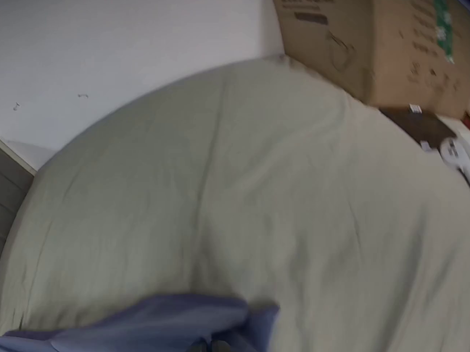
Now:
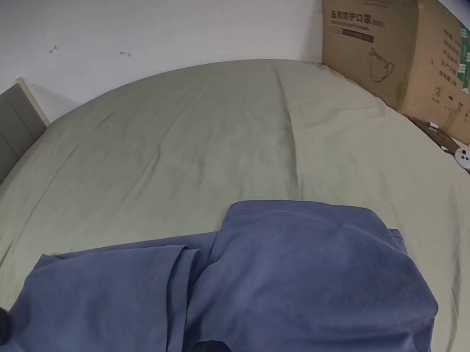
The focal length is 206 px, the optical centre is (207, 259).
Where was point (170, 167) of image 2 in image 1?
[109, 254]
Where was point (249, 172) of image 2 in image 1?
[160, 260]
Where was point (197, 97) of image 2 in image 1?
[140, 148]
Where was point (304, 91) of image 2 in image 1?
[244, 111]
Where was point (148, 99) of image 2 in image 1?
[104, 152]
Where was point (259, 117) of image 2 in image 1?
[183, 176]
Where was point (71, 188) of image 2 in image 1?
[53, 267]
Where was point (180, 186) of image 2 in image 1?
[115, 276]
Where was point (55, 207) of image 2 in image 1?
[46, 284]
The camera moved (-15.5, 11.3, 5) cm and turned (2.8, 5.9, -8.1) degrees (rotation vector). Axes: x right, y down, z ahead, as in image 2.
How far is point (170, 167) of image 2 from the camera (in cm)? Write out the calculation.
Match in image 1: (109, 254)
Lens distortion: too large to triangulate
Depth ≈ 27.4 cm
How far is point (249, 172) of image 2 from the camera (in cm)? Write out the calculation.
Match in image 1: (160, 260)
Lens distortion: too large to triangulate
Depth ≈ 24.2 cm
